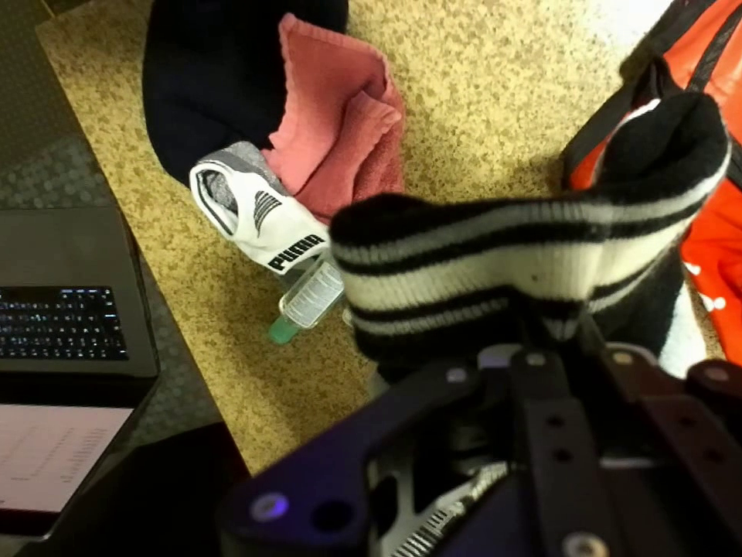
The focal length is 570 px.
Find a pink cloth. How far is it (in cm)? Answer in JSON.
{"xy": [335, 157], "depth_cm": 46.5}
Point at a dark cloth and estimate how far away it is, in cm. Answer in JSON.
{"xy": [212, 72], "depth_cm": 41.8}
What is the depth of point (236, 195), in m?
0.429
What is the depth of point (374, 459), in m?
0.096
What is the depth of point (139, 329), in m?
0.807
